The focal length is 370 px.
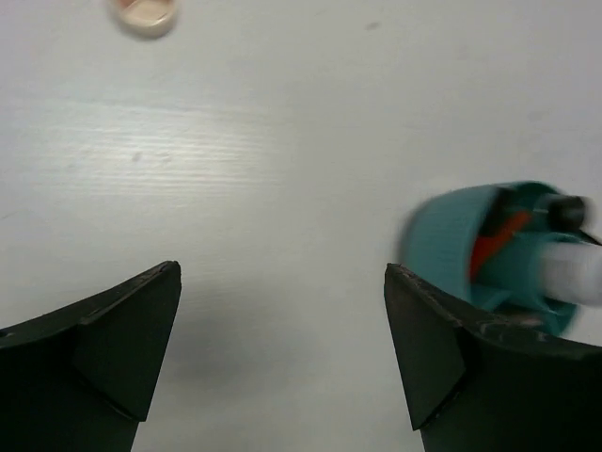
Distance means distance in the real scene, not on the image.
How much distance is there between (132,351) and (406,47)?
37.3 centimetres

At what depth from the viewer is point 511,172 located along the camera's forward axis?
0.420 metres

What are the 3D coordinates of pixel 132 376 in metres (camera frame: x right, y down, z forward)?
(-0.047, 0.043, 0.106)

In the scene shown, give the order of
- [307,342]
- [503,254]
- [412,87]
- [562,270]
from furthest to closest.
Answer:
[412,87] > [307,342] > [503,254] > [562,270]

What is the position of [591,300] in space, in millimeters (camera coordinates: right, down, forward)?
(202, 49, 249)

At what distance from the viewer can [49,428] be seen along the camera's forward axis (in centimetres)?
7.4

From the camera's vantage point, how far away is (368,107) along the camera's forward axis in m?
0.351

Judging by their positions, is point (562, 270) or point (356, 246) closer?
point (562, 270)

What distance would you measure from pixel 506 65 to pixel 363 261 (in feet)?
0.929

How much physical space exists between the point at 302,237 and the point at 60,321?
254 millimetres

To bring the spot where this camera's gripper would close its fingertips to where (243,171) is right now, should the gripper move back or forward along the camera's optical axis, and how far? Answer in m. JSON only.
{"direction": "forward", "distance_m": 0.161}

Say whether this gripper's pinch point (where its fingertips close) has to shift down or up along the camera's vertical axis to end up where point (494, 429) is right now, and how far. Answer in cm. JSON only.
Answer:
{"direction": "down", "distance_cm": 2.2}

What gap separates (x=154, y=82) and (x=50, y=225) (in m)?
0.131

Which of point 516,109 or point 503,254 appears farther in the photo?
point 516,109

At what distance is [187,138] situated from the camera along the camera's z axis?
29.4cm

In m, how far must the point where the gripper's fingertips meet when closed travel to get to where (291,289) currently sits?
0.183

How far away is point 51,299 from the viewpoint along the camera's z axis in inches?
10.40

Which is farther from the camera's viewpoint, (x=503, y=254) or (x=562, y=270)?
(x=503, y=254)

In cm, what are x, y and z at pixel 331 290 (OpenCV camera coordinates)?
(3.5, 5.6, 34.3)

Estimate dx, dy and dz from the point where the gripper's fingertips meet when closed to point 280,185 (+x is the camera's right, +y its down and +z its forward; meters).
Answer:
(-0.006, -0.055, 0.173)

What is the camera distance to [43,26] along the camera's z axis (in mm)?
258

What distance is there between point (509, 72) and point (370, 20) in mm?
185

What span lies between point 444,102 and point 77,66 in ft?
1.103

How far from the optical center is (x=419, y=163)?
374mm

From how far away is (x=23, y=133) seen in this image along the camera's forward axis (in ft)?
0.838

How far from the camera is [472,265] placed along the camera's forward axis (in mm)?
294

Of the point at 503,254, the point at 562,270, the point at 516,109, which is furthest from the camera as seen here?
the point at 516,109
